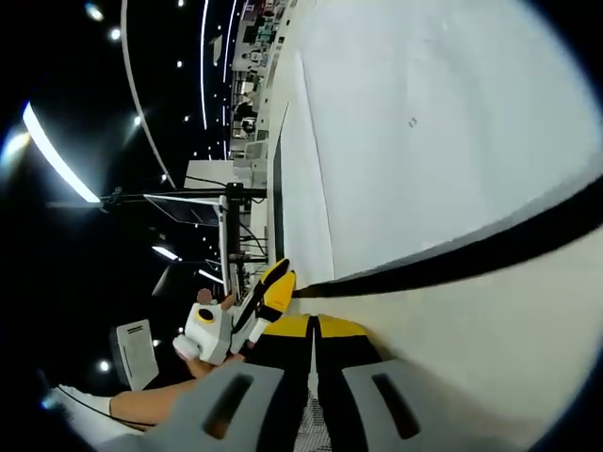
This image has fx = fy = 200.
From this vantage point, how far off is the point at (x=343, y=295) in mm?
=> 114
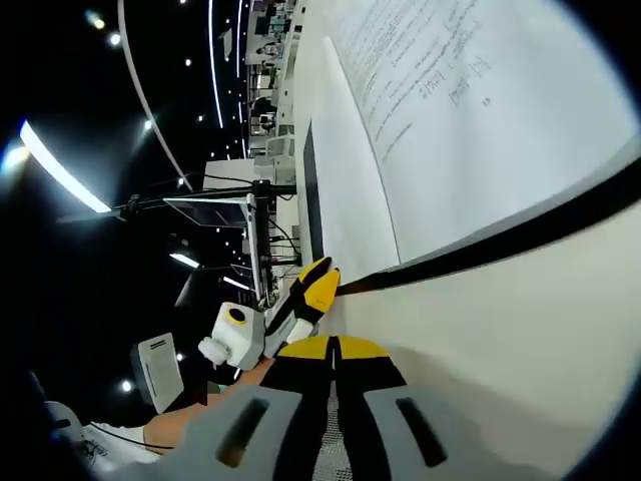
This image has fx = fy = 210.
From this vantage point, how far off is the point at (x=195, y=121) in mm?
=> 3378
